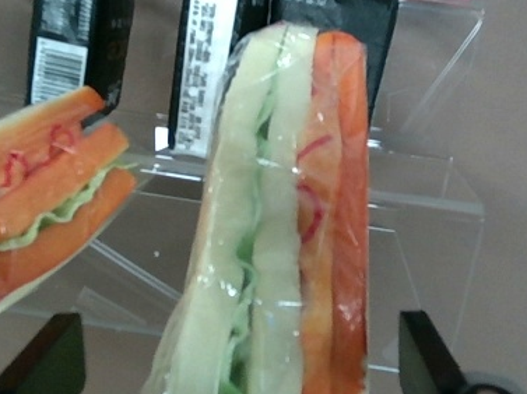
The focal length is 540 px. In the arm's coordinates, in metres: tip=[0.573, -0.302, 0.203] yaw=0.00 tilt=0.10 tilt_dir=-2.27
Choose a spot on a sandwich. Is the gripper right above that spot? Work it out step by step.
Sandwich: pixel (274, 257)
Going straight down, the gripper lands at: (246, 316)
Gap right in the image: about 0.009 m
Gap up in the image: about 0.021 m
Image right, in the arm's axes = (cos(yaw), sin(yaw)) = (cos(0.00), sin(0.00)) = (1.000, 0.000)
Image up, in the arm's axes = (-sin(yaw), cos(yaw)) = (0.000, 1.000)
Move = gap right * image right + gap up * image up = 0.009 * (1.000, 0.000) + 0.021 * (0.000, 1.000) = (0.009, 0.021) m
New position = tip + move = (0.573, -0.302) + (0.009, 0.021) = (0.582, -0.281) m
Length of the move = sqrt(0.009^2 + 0.021^2) = 0.023 m
Lined up (within 0.02 m)? 0.023 >= 0.02, so no
